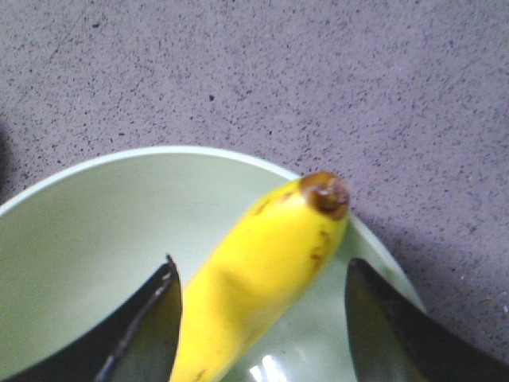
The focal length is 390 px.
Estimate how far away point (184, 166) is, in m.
0.168
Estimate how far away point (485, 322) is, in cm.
21.8
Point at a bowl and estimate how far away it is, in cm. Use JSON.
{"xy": [85, 235], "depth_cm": 19.0}
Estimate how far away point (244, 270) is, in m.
0.142
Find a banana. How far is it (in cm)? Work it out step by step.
Location: (258, 270)
Edge pixels: (216, 248), (288, 307)
Apparent size = sqrt((288 - 216)^2 + (307 - 248)^2) = 93 px
True size ≈ 3.6 cm
Depth = focal length * true size / apparent size = 390 * 3.6 / 93 = 15.1 cm
